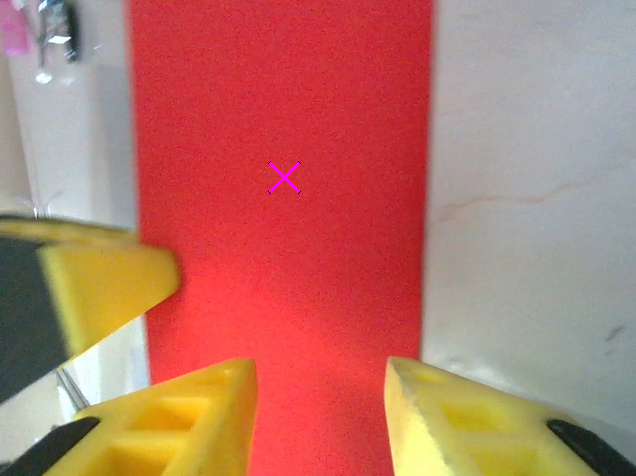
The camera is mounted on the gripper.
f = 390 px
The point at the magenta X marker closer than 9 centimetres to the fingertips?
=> Yes
